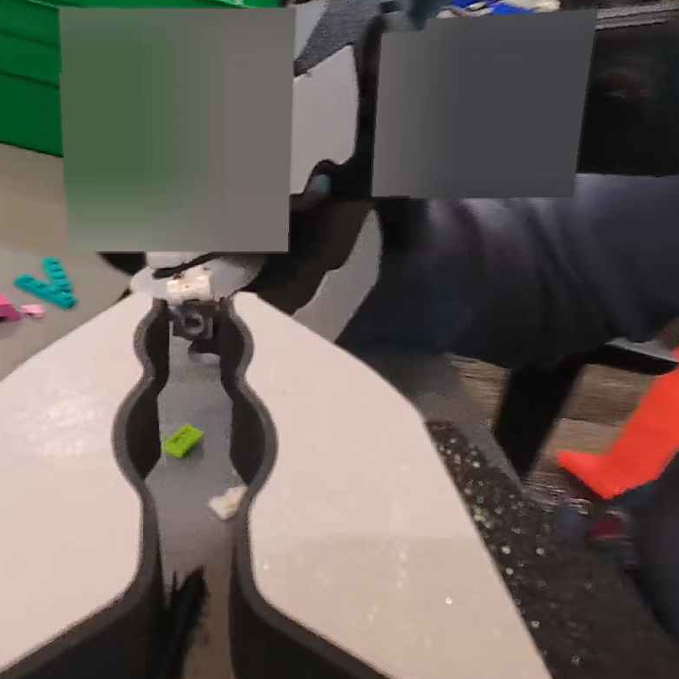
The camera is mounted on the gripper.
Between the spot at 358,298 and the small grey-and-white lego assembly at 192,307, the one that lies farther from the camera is the spot at 358,298.
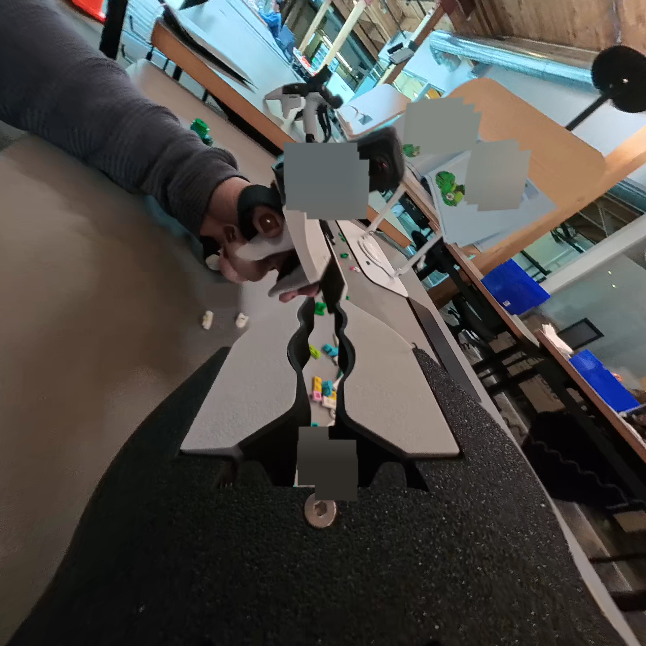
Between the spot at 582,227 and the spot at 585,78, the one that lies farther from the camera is the spot at 582,227.
